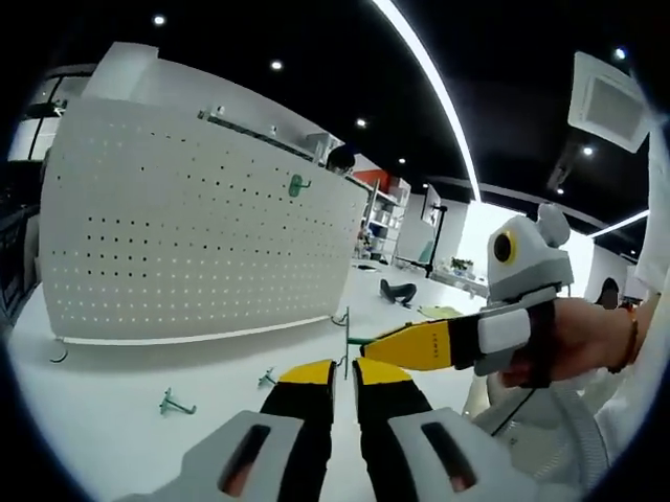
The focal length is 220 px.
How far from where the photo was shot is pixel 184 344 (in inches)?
11.90

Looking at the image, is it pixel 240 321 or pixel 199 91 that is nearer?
pixel 240 321

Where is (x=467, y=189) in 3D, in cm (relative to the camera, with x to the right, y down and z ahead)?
(333.9, -174.2, 494.7)

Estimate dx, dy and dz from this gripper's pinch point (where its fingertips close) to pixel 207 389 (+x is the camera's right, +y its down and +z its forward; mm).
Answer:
(-187, 140, 108)

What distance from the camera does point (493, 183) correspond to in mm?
3991

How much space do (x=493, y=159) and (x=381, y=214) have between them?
2542mm

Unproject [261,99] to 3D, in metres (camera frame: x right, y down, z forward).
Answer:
(-1.081, -2.140, 2.338)

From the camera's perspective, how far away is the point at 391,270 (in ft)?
6.160

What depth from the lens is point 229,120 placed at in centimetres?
170.3

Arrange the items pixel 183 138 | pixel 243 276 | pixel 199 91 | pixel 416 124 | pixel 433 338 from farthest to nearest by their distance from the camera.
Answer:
pixel 416 124
pixel 199 91
pixel 243 276
pixel 183 138
pixel 433 338

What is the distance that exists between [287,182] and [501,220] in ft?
18.791

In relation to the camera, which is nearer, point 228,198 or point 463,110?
point 228,198

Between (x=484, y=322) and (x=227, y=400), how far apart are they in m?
0.315

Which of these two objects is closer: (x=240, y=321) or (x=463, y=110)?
(x=240, y=321)

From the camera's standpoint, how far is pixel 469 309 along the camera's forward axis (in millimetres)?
1116

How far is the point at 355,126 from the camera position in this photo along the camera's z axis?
3.544 m

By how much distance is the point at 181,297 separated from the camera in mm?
296

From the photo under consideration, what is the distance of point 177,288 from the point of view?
0.943 ft

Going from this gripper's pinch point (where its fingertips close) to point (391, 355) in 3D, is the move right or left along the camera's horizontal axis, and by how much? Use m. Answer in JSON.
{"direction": "right", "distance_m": 0.030}

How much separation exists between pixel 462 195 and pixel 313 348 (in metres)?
5.967

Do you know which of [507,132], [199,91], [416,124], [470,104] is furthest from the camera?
[416,124]

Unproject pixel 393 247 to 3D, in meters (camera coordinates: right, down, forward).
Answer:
(1.227, -0.204, 5.048)

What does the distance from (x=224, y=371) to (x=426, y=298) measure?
1084 mm

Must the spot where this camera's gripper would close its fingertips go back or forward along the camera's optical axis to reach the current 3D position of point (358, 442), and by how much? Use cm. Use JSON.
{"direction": "forward", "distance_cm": 9.0}

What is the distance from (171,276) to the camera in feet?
0.903

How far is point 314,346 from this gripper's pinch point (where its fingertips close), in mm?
361

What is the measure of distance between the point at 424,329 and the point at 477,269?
214.95 inches
